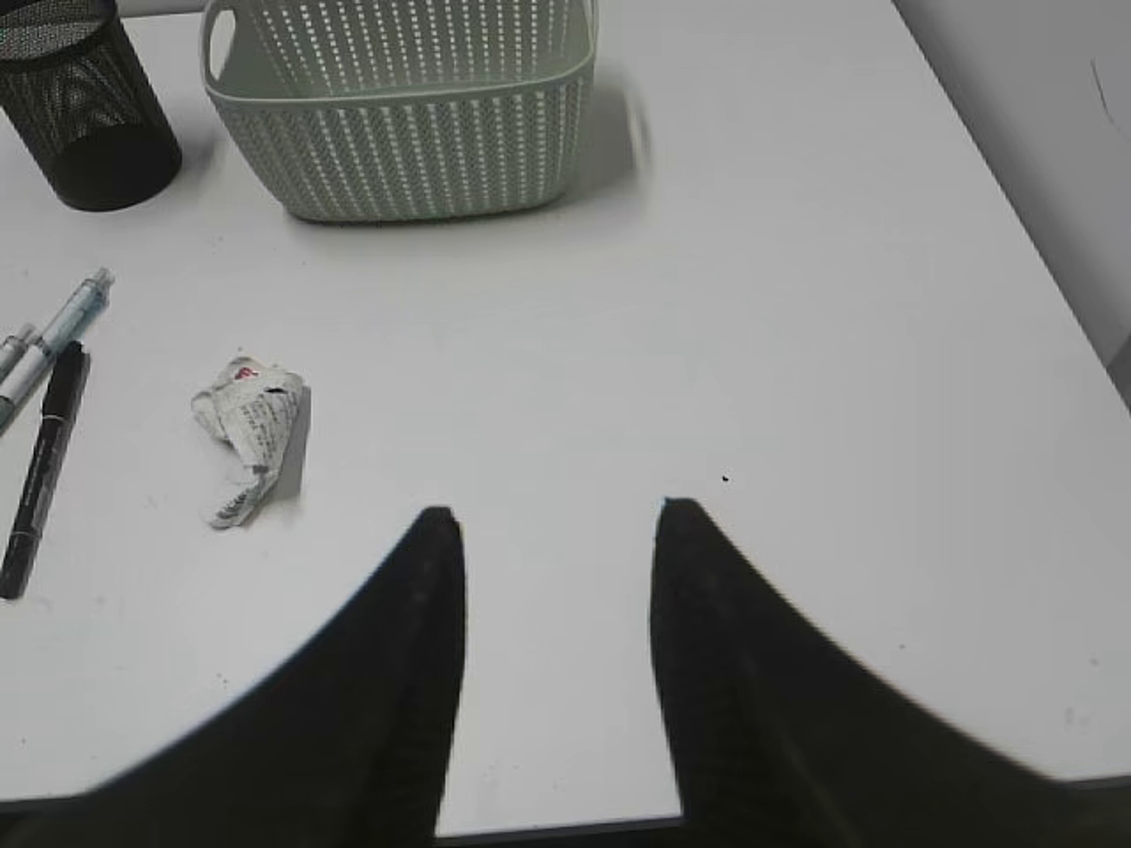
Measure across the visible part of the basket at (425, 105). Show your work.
Actual size ≈ 18.3 cm
Edges: (218, 112), (584, 112)
Size in the image = 584 - 218 = 366 px
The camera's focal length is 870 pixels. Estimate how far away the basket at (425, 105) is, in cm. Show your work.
Distance = focal length × actual size / size in the image = 870 × 18.3 / 366 = 43.5 cm
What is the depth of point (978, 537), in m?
0.36
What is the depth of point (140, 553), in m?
0.37
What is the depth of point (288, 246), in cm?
48.9
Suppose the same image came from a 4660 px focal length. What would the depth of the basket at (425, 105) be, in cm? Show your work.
Distance = focal length × actual size / size in the image = 4660 × 18.3 / 366 = 233.0 cm
